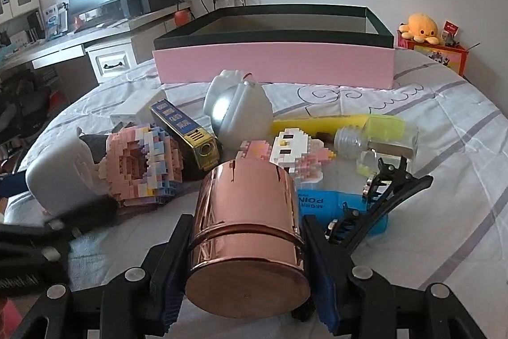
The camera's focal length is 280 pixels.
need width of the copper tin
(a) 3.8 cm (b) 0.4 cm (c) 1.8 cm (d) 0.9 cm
a

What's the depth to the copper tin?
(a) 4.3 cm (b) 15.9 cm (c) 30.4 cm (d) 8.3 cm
d

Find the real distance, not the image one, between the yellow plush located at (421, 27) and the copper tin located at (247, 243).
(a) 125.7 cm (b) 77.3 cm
a

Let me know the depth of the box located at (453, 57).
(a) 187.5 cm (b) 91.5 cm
b

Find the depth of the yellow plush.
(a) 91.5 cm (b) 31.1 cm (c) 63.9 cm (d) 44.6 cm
a

